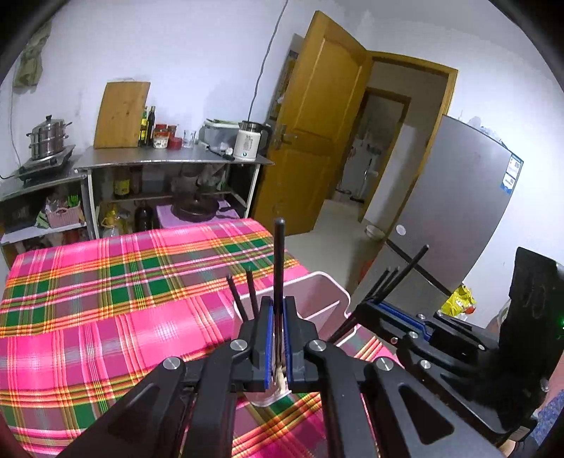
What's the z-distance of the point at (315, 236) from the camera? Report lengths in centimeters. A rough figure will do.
I'd say 227 cm.
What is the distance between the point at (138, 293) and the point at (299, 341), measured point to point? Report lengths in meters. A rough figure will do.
That's roughly 0.37 m.
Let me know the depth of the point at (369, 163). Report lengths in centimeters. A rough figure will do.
Close to 364 cm.
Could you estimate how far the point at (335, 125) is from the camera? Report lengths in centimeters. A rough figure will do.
Looks like 159 cm.
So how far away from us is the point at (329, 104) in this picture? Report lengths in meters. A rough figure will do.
Roughly 1.41 m from the viewpoint.
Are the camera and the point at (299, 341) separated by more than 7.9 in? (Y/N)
N
